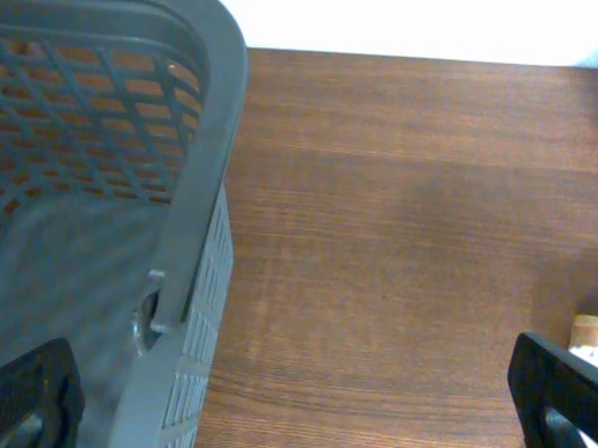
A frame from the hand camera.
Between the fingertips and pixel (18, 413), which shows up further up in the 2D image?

the fingertips

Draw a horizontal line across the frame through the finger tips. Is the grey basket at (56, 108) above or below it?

above

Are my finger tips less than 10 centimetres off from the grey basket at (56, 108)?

nope

